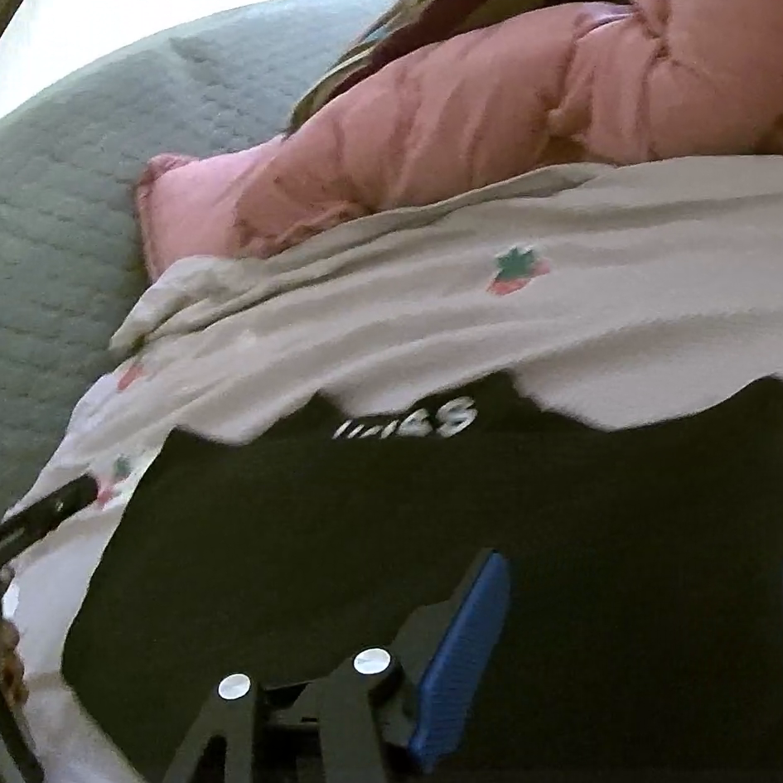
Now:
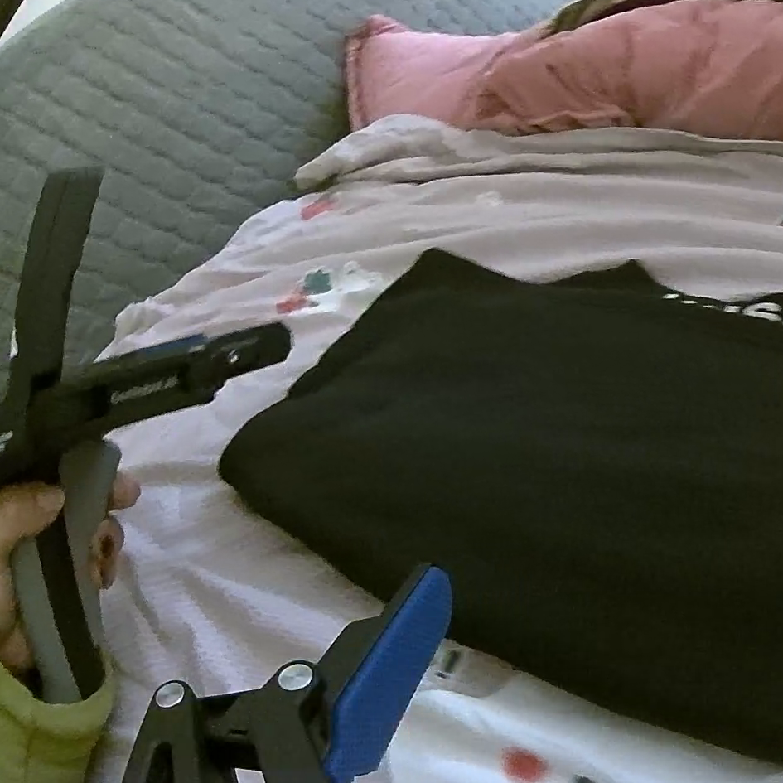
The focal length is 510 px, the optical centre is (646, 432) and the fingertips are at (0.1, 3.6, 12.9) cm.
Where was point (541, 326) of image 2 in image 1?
[245, 496]
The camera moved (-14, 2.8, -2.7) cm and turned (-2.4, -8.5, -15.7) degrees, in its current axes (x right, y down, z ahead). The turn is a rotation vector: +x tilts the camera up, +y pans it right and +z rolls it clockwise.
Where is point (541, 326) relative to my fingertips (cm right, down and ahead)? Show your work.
In image 1: (245, 496)
Lens distortion: too large to triangulate
Depth by eye ~ 28.6 cm
Right of the camera ~ -6.1 cm
Down from the camera ~ -6.1 cm
Offset = (right, down, depth) - fingertips = (-6.1, -6.1, 28.6) - (0.1, 3.6, 12.9) = (-6.2, -9.7, 15.7) cm
Between the fingers? no
